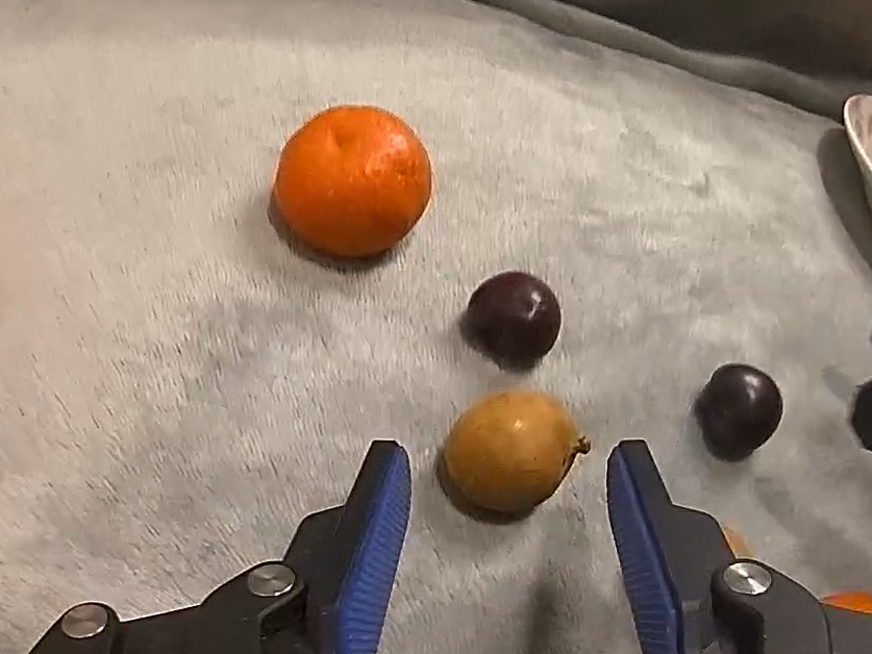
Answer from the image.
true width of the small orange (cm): 4
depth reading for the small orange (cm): 15
